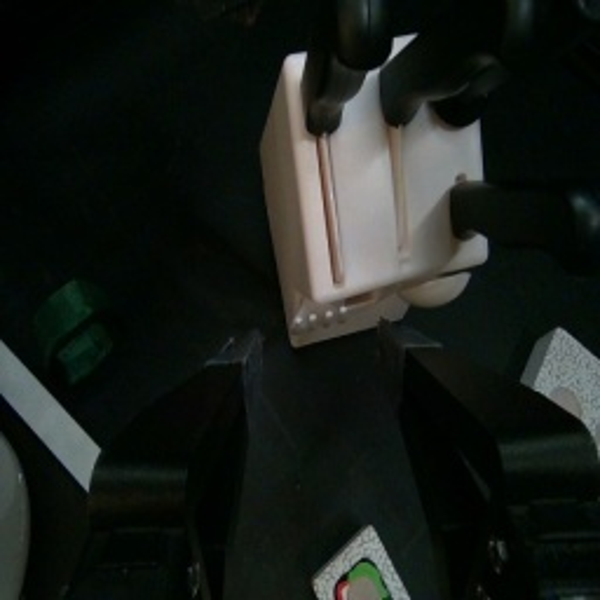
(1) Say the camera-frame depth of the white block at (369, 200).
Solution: 0.141 metres
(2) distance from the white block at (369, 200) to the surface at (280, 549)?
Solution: 0.147 metres
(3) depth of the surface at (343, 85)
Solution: 0.099 metres
